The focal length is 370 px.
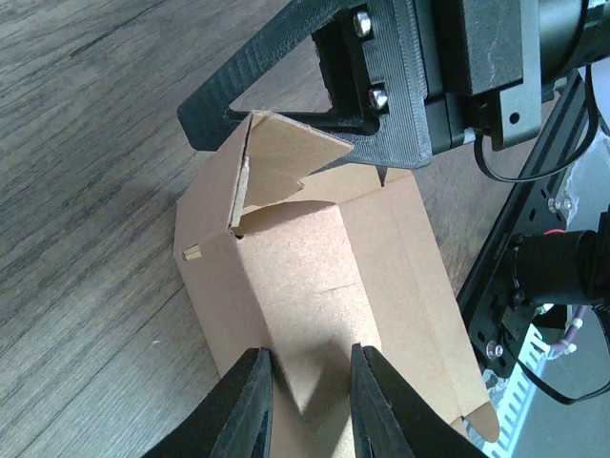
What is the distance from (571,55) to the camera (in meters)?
0.13

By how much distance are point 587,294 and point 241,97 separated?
0.29 m

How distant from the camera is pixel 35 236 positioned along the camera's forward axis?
0.17 meters

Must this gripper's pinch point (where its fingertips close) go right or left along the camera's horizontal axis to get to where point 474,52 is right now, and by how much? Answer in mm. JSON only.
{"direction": "right", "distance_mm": 42}

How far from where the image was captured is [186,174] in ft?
0.70

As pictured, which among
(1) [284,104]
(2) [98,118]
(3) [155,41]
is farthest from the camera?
(1) [284,104]

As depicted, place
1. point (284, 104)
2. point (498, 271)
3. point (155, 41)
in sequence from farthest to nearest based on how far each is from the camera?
1. point (498, 271)
2. point (284, 104)
3. point (155, 41)

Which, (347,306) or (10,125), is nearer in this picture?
(347,306)

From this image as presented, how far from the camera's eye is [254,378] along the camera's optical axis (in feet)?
0.24

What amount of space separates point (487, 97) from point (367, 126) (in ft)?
0.12

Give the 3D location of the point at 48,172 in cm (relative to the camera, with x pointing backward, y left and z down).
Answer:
(-17.9, 12.6, -2.9)

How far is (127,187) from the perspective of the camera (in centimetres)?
19.6

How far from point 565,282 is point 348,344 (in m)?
0.28

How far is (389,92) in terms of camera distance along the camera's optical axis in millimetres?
111

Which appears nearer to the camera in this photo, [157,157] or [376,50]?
[376,50]

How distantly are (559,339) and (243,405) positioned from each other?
0.42 meters

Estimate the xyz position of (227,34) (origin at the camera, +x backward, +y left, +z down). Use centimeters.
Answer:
(-23.7, 5.2, -12.6)

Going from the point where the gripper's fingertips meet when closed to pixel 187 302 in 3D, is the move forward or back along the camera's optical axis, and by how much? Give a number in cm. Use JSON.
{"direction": "forward", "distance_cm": 10.9}

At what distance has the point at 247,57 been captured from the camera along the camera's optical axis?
11.2 cm

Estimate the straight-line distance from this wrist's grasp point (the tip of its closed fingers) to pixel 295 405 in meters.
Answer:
0.01

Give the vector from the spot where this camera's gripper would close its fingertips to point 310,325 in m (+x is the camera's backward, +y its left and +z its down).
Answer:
(0.004, 0.000, -0.012)

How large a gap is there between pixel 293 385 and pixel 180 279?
0.14 metres

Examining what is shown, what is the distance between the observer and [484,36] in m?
0.09

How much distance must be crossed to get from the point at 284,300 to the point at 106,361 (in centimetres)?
14.0

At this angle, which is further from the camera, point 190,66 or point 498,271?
point 498,271

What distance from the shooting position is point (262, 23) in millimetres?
252

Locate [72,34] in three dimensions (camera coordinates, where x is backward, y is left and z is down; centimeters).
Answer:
(-19.2, 12.2, -10.2)
